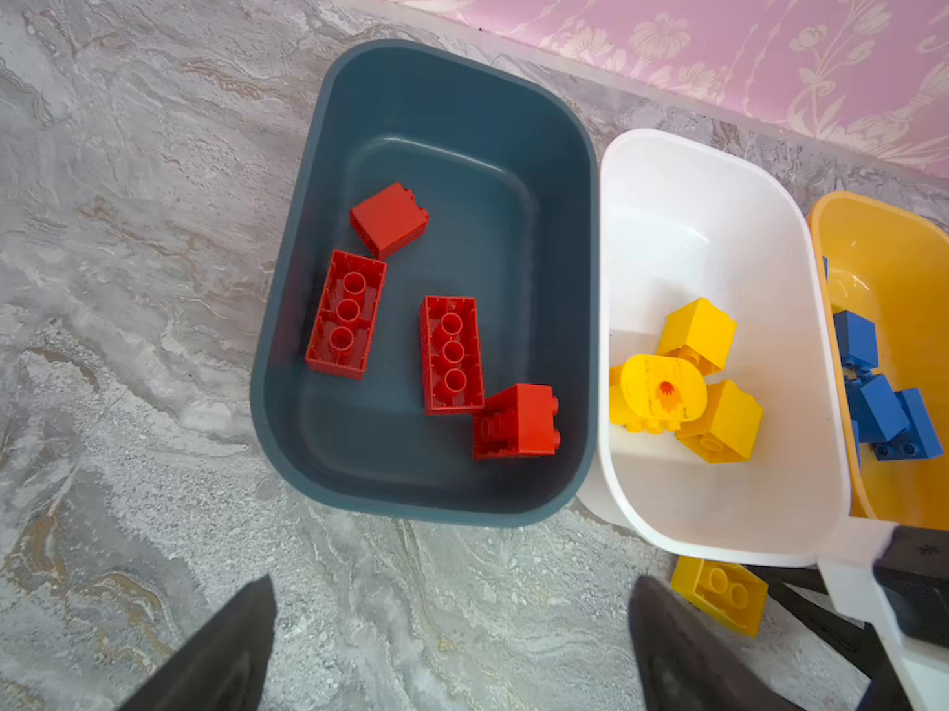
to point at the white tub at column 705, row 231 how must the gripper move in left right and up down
The gripper is lined up with the white tub once it moves 207 millimeters to the right and 12 millimeters up.
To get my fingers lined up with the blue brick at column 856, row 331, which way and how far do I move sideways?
The left/right displacement of the blue brick at column 856, row 331 relative to the tool tip is 333 millimeters to the right.
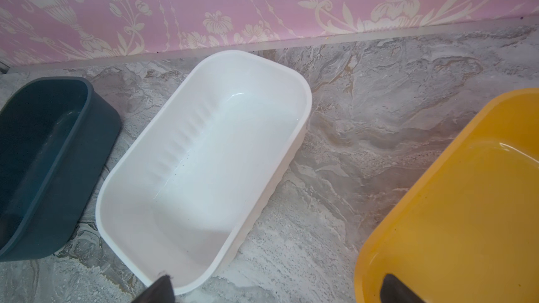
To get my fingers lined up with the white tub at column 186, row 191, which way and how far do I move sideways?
The left/right displacement of the white tub at column 186, row 191 relative to the tool tip is 114 millimeters to the left.
